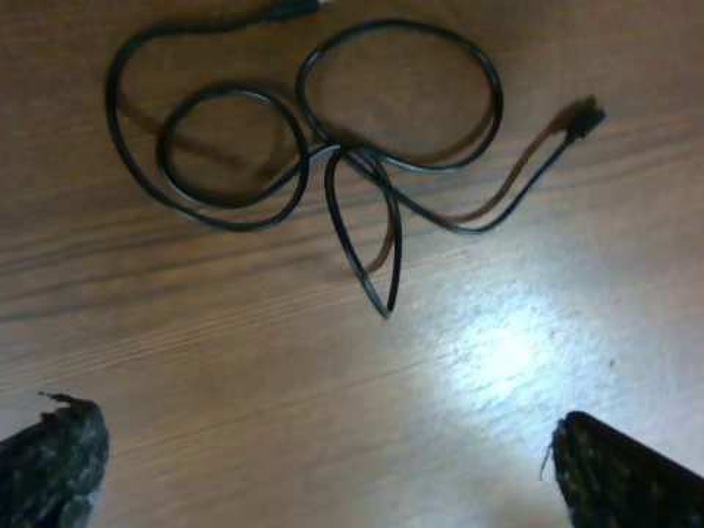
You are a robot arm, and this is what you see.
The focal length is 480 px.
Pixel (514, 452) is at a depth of 0.279 m.
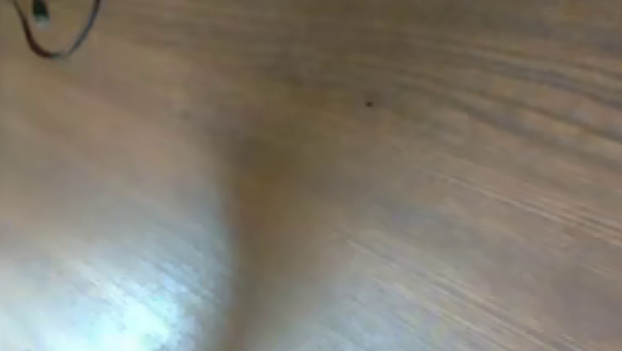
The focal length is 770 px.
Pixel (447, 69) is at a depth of 0.350 m.
